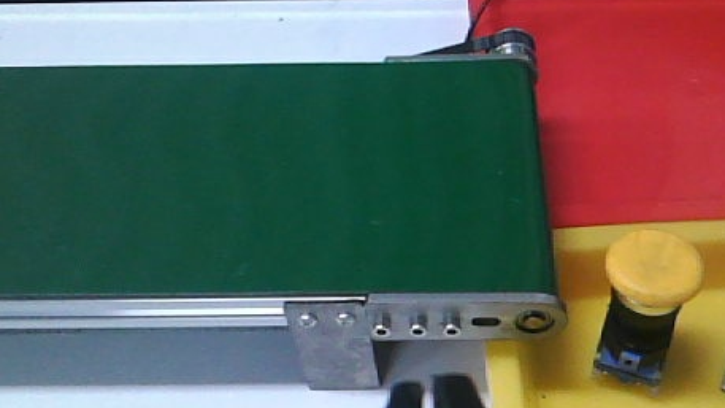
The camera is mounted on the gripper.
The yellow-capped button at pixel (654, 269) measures 0.036 m across.
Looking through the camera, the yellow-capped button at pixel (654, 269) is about 0.308 m away.
